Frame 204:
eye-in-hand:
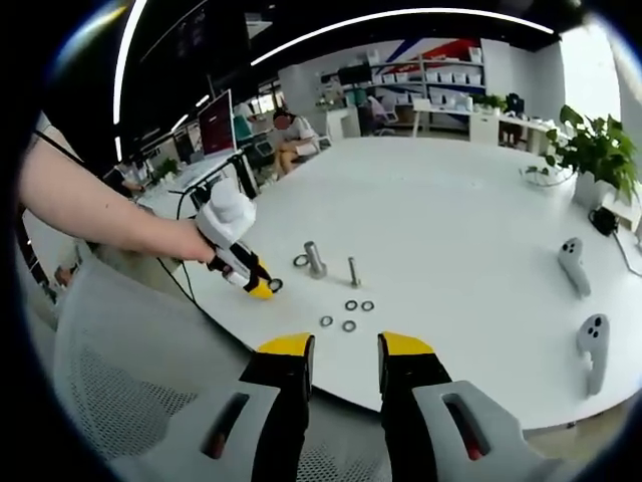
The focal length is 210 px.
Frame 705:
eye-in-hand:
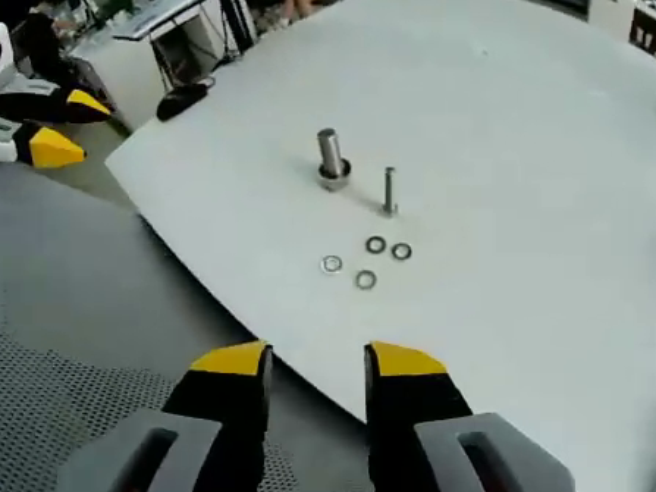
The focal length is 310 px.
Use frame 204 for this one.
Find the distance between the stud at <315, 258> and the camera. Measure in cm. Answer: Depth: 35.4 centimetres.
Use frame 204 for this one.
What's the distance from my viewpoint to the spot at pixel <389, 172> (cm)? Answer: Maybe 68.4 centimetres.
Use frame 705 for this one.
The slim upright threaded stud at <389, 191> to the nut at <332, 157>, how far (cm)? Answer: approx 7.0 centimetres
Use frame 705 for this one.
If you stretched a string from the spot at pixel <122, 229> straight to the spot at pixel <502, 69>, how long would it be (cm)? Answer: I get 65.4 centimetres.
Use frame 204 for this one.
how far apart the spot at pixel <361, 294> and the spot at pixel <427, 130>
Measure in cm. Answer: The distance is about 521.0 centimetres.
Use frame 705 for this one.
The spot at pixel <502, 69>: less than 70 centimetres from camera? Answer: Yes
